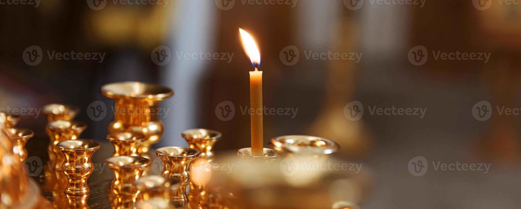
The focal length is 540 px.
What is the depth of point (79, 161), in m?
0.318
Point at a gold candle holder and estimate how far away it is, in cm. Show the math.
Position in the image: (137, 109)
Edge pixels: (119, 82), (158, 140)
Size in pixels = √((158 − 119)² + (140 − 82)²) = 70 px
Real size ≈ 5.1 cm
Depth = focal length × real size / size in pixels = 540 × 5.1 / 70 = 39.3 cm
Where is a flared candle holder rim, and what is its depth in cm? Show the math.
Position in the image: (129, 94)
Edge pixels: (99, 89), (173, 93)
Size in pixels = √((173 − 99)² + (93 − 89)²) = 74 px
Real size ≈ 5.3 cm
Depth = focal length × real size / size in pixels = 540 × 5.3 / 74 = 38.7 cm
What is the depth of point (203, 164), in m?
0.356
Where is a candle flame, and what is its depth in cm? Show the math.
Position in the image: (250, 48)
Edge pixels: (240, 28), (258, 66)
Size in pixels = √((258 − 240)² + (66 − 28)²) = 42 px
Real size ≈ 2.4 cm
Depth = focal length × real size / size in pixels = 540 × 2.4 / 42 = 30.9 cm
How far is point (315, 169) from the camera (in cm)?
27.6
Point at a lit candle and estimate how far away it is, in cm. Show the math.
Position in the image: (254, 93)
Edge pixels: (247, 32), (259, 156)
Size in pixels = √((259 − 247)² + (156 − 32)²) = 125 px
Real size ≈ 6.5 cm
Depth = focal length × real size / size in pixels = 540 × 6.5 / 125 = 28.1 cm
